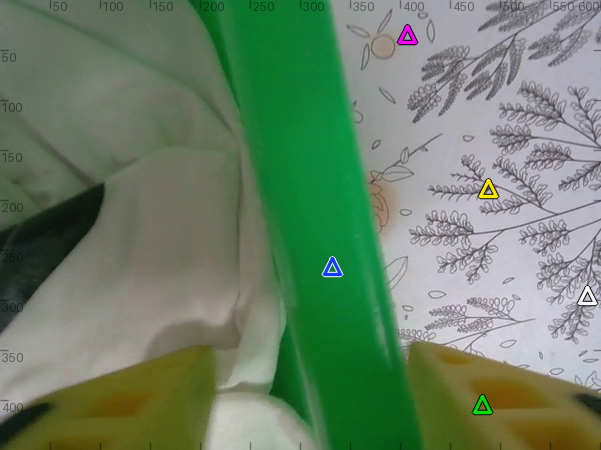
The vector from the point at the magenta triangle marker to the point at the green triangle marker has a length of 13.0 centimetres.
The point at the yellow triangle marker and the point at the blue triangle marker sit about 8.5 centimetres from each other.
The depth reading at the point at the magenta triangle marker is 14.0 centimetres.
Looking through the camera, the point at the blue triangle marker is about 9.7 centimetres away.
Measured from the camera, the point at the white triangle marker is 14.7 centimetres away.
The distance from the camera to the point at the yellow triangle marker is 14.5 centimetres.
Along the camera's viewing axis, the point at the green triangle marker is 6.2 centimetres out.
